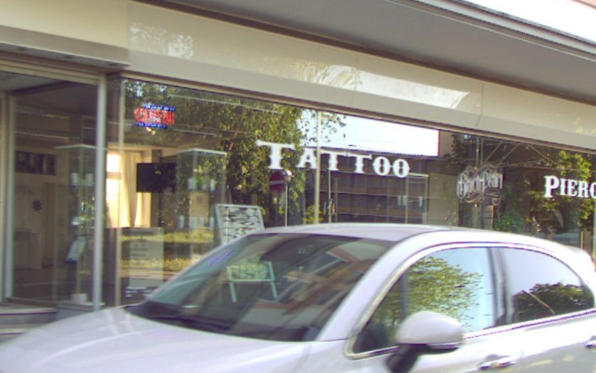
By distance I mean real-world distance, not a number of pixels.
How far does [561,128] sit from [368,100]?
3975 mm

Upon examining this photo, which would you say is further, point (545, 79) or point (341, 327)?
point (545, 79)

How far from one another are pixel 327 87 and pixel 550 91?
14.2 feet

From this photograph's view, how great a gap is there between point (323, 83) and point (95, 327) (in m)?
5.92

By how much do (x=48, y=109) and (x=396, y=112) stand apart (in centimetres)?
692

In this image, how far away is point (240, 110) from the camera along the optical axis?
14227mm

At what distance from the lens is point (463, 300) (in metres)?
4.12

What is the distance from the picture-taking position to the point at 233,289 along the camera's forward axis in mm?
3537

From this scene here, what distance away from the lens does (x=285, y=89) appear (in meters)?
8.46

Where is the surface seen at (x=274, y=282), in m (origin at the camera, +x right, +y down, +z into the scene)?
(-0.11, 0.43, 3.55)

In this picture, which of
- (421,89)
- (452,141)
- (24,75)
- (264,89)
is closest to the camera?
(24,75)

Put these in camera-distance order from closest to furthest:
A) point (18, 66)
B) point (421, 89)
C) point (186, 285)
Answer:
point (186, 285), point (18, 66), point (421, 89)

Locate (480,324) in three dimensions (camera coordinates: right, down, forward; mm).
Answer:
(838, 622, 3677)

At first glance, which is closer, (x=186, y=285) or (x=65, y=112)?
(x=186, y=285)

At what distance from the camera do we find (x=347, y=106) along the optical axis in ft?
29.9

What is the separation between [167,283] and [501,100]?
7728 mm

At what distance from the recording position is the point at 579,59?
34.6 feet

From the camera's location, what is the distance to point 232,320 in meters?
3.40

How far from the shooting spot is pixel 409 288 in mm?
3401

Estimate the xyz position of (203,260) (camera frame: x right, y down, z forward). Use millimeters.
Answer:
(-525, 395, 4215)

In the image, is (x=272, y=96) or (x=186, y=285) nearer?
(x=186, y=285)

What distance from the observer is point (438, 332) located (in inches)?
157

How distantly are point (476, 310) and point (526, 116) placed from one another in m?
7.79
